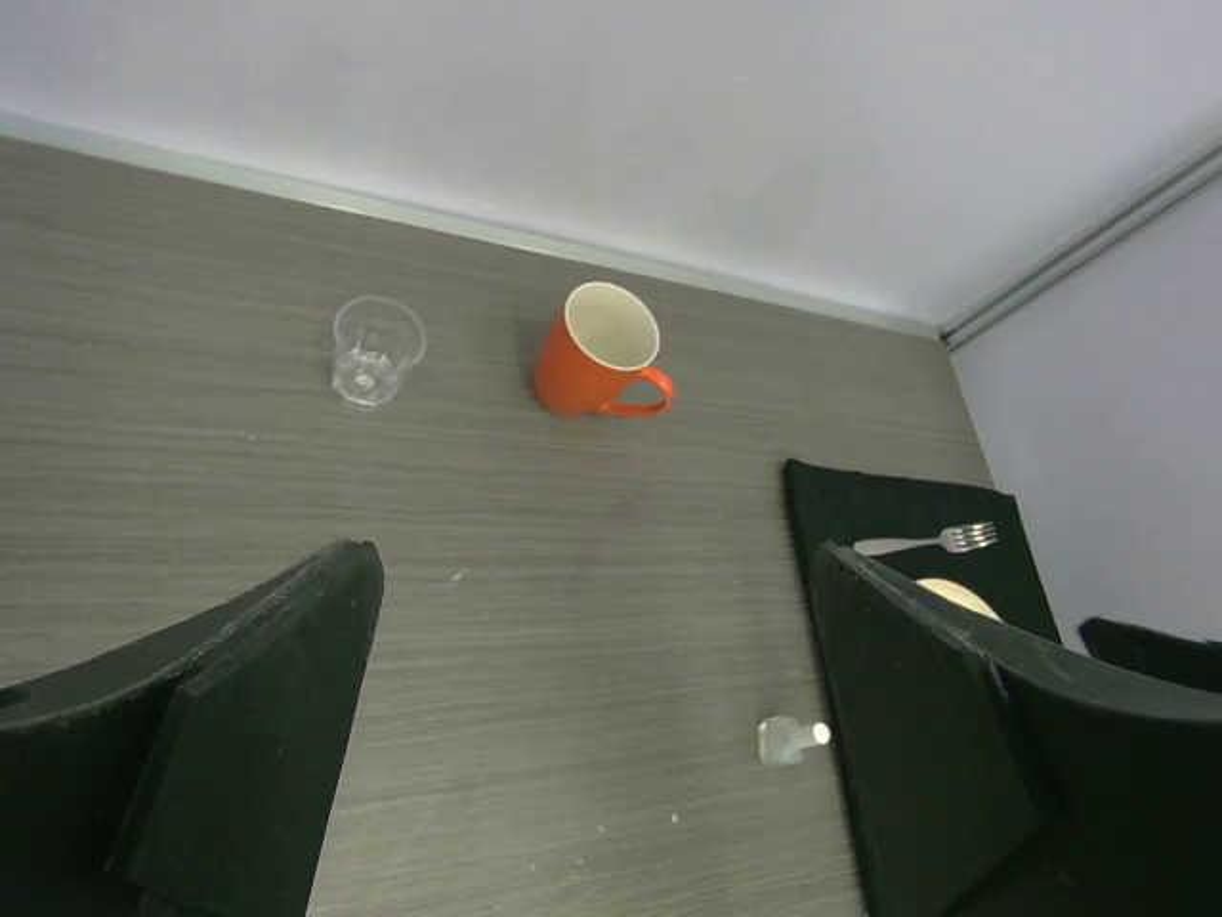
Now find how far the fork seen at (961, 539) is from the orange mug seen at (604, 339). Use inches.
Taking depth into account, the orange mug seen at (604, 339) and the fork seen at (961, 539) are 18.4 inches apart.
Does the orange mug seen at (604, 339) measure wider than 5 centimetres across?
yes
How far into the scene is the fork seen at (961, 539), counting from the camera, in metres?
The estimated depth of the fork seen at (961, 539) from the camera is 0.814 metres.
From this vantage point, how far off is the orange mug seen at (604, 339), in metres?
The orange mug seen at (604, 339) is at a depth of 0.633 metres.
